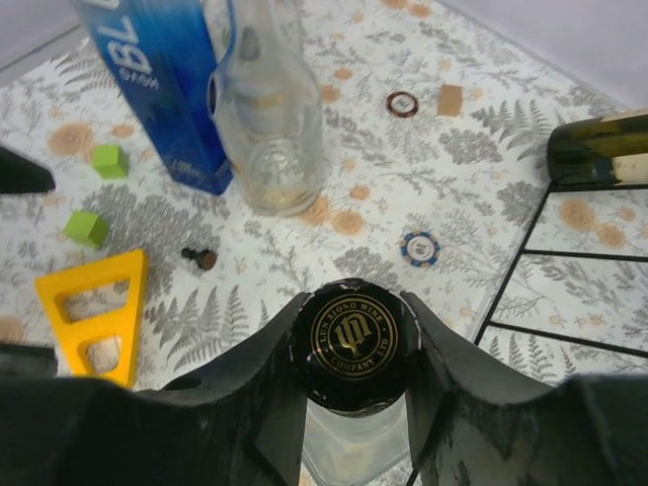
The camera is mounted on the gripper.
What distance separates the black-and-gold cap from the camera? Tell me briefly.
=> Approximately 3.6 inches.
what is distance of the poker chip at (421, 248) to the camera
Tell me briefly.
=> Around 17.5 inches.
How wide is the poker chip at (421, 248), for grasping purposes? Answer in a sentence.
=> That'd be about 1.5 inches.
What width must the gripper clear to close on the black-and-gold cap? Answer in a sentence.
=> I'd say 1.1 inches.
